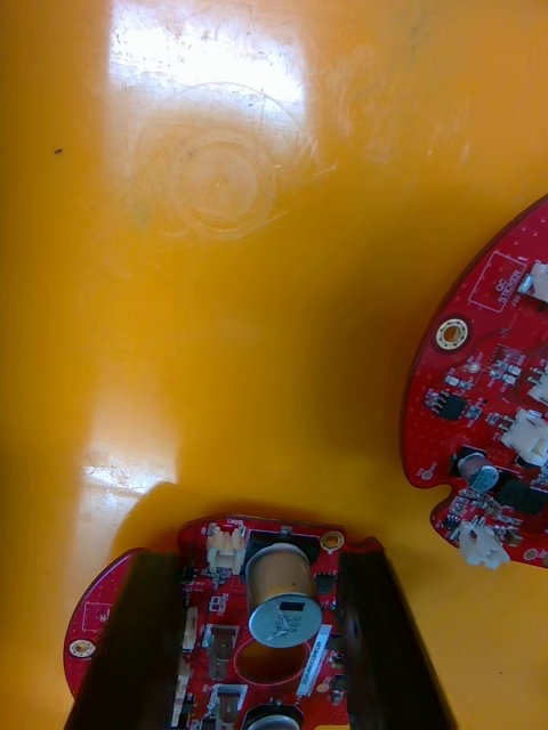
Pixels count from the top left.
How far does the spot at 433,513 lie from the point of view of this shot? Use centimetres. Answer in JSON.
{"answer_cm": 10.0}

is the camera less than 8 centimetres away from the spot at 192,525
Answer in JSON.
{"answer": false}

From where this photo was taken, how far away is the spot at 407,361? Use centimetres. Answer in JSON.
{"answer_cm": 10.0}

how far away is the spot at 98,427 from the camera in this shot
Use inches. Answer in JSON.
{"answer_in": 4.3}

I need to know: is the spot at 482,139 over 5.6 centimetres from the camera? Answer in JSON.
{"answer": true}

